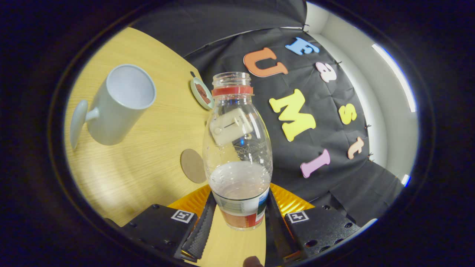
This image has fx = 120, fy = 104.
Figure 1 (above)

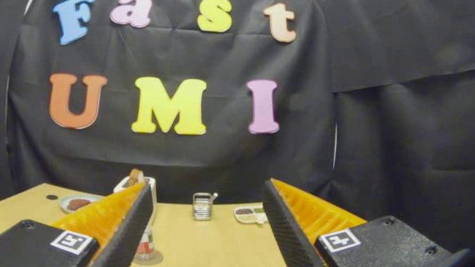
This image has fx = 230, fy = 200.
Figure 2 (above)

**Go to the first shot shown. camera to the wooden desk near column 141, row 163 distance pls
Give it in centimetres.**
Roughly 16.0 centimeters.

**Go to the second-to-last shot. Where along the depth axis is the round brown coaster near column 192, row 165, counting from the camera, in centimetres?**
About 30.0 centimeters.

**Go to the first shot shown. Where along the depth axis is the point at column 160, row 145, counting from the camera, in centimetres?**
Somewhere near 22.8 centimeters.

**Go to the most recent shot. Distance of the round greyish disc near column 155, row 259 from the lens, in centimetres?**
The round greyish disc near column 155, row 259 sits about 51.7 centimeters away.

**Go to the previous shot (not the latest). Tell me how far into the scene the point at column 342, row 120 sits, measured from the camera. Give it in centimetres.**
I'd estimate 80.4 centimeters.

